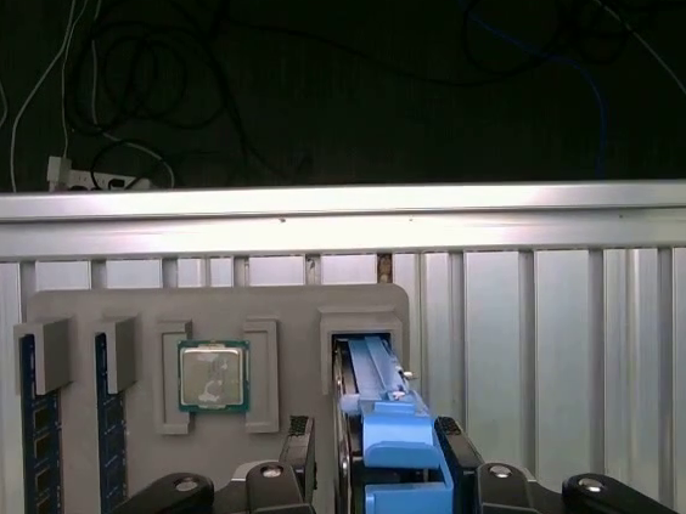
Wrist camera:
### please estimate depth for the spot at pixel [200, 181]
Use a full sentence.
The estimated depth of the spot at pixel [200, 181] from the camera is 109 cm.

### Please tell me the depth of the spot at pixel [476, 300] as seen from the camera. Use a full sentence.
From the look of it, the spot at pixel [476, 300] is 27 cm from the camera.

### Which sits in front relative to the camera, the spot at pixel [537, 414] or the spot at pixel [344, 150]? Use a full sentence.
Depth-wise, of the spot at pixel [537, 414] and the spot at pixel [344, 150], the nearer is the spot at pixel [537, 414].

